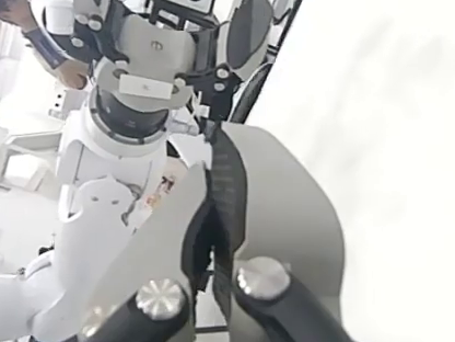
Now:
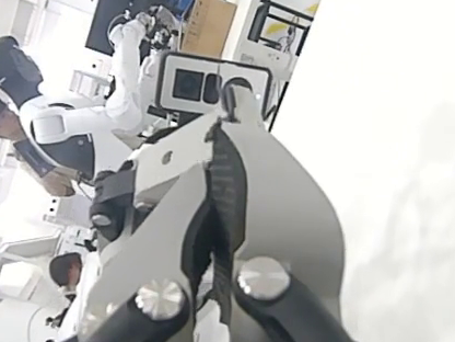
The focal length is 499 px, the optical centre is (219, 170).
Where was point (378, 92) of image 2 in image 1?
out of view
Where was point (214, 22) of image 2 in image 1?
out of view
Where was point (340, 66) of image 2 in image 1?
out of view
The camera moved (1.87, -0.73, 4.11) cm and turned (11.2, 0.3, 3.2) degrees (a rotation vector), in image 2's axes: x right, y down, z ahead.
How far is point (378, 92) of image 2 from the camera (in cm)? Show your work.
In image 1: out of view, so can't triangulate
Depth ~ 41.0 cm
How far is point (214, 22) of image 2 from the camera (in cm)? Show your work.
In image 1: out of view, so can't triangulate
Depth ~ 182.9 cm
